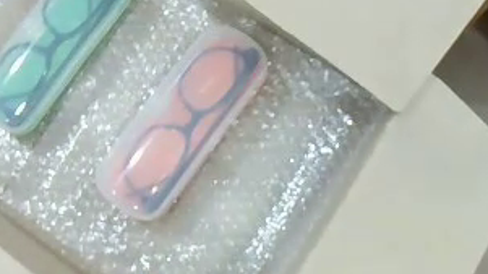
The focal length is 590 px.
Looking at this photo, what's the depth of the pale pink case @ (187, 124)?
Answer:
46 cm
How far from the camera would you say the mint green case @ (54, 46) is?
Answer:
42 cm
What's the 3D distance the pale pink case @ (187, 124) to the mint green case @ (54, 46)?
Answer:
12 cm
